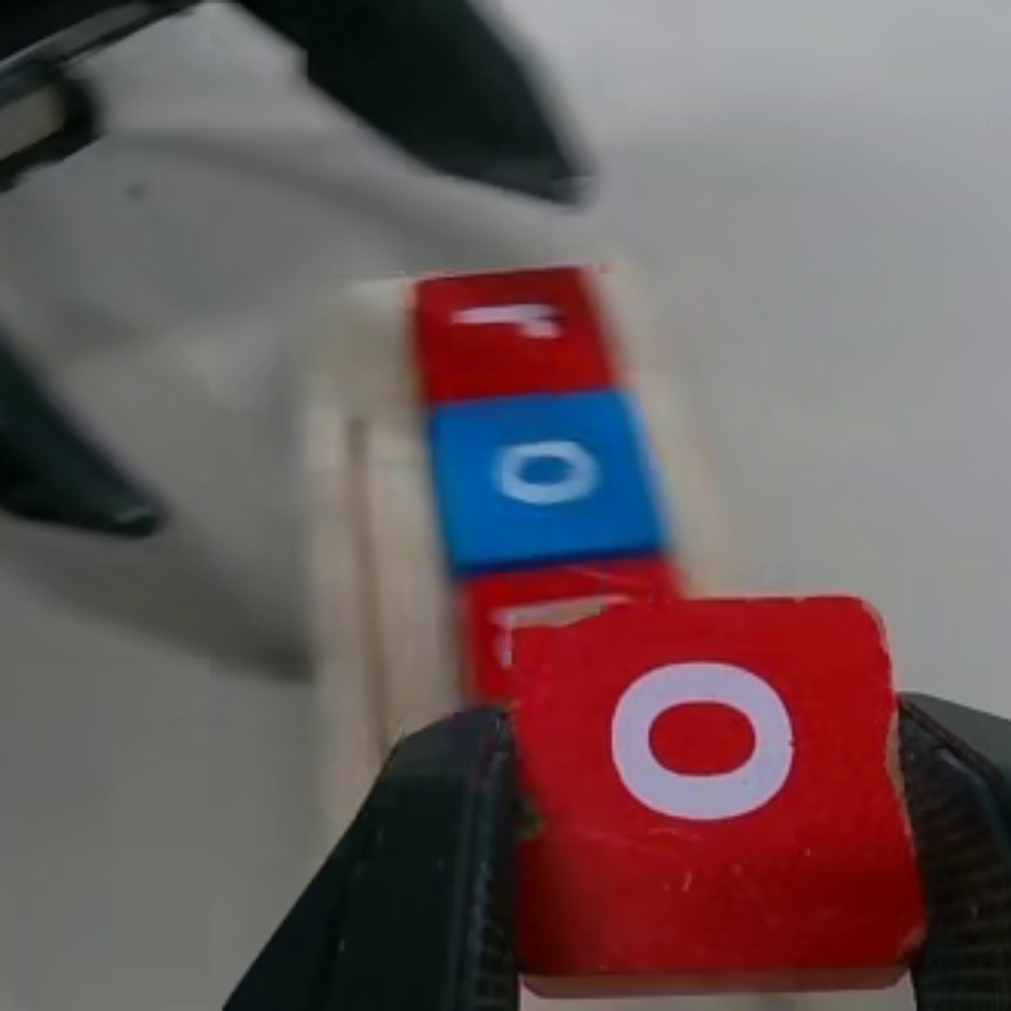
Query: If this photo were flipped top-to-bottom, on which side of centre would the red block @ (717, 845) be: right or left?
A) left B) right
Result: B
Query: Filling the blank in 'the red block @ (717, 845) is to the ___ of the blue tile @ (543, 479)', which word makes it false, left or right?
A) left B) right
Result: A
Query: With y measured upward from the image's bottom edge, which of the red block @ (717, 845) or the blue tile @ (543, 479) comes first when sorting by y descending?
A) the blue tile B) the red block
Result: A
Query: If this photo were rotated 180 degrees, which would then sit nearer the bottom edge, the blue tile @ (543, 479) or the red block @ (717, 845)?
A) the blue tile B) the red block
Result: A
